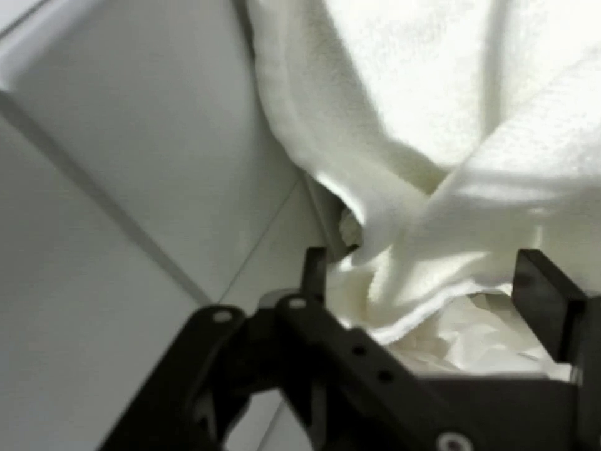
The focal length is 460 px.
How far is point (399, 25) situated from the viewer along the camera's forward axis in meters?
0.16

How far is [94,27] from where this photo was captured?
0.367 ft

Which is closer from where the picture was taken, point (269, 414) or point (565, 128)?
point (565, 128)

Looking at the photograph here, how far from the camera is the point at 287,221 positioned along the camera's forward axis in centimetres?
21.8

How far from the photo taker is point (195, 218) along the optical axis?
162 millimetres

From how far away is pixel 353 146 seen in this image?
7.79 inches

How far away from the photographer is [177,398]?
0.09m

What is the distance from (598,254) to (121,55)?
0.17 m

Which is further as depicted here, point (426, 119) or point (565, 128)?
point (426, 119)

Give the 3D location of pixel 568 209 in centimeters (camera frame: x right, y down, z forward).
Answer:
(9.9, -0.6, 16.2)

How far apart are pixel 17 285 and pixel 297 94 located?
11.3 cm

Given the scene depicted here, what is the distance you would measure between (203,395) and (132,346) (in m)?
0.07

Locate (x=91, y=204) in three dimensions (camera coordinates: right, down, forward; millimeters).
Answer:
(-54, -6, 125)

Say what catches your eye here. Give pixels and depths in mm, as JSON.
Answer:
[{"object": "tiled wall", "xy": [146, 163], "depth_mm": 136}, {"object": "white cloth", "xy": [565, 144], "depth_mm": 148}]

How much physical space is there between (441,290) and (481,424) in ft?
0.38

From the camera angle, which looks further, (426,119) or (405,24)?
(426,119)

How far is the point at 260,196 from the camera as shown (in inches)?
7.55

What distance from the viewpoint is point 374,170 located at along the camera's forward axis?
0.20 meters
